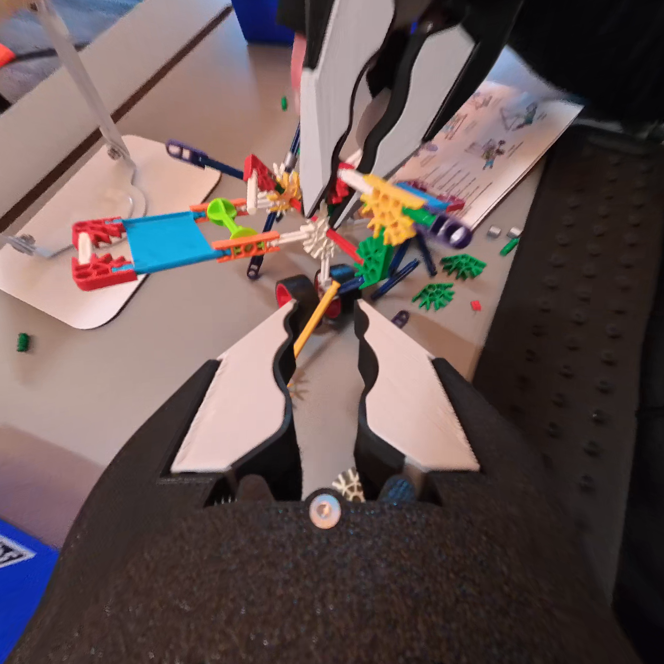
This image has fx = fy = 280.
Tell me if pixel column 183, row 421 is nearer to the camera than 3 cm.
no

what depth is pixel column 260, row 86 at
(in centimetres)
36.4 cm

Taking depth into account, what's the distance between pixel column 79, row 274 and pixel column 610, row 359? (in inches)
12.6 in

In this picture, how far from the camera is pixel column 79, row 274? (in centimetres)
12.8 cm

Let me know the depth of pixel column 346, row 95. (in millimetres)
125 mm

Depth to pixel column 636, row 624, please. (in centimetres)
15.5 cm

